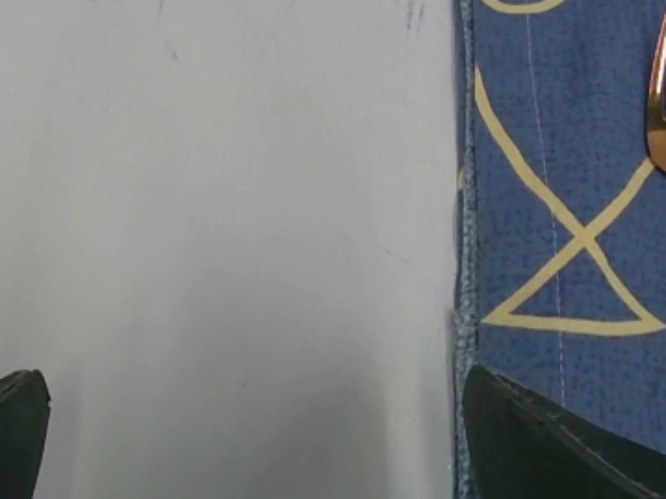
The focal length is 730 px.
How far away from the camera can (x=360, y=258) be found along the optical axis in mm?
201

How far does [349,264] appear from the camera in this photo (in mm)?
200

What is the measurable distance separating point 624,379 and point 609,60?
102mm

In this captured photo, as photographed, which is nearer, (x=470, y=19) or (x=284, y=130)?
(x=284, y=130)

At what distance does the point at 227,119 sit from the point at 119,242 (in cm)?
5.1

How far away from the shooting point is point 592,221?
0.206m

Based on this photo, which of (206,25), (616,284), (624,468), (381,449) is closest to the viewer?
(624,468)

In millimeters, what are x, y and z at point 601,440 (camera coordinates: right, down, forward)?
(38, 27, 106)

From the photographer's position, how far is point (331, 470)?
0.174m

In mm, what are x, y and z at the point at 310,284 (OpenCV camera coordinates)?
(-6, 10, 196)

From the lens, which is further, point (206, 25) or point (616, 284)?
point (206, 25)

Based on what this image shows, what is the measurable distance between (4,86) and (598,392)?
0.627ft

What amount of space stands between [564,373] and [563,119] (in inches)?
3.08

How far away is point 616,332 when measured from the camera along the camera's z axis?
0.193m

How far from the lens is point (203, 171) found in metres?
0.210

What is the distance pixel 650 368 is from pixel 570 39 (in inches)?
4.17

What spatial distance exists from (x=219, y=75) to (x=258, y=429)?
0.111 m

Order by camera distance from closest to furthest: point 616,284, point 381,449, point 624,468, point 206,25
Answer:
point 624,468 → point 381,449 → point 616,284 → point 206,25

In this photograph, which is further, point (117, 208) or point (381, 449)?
point (117, 208)

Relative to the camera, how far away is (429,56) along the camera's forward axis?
23.5 centimetres

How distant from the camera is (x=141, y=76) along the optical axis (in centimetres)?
22.3

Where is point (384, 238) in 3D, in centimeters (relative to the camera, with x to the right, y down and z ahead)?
(1.4, -0.3, 20.4)

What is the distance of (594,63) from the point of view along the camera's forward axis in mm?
234
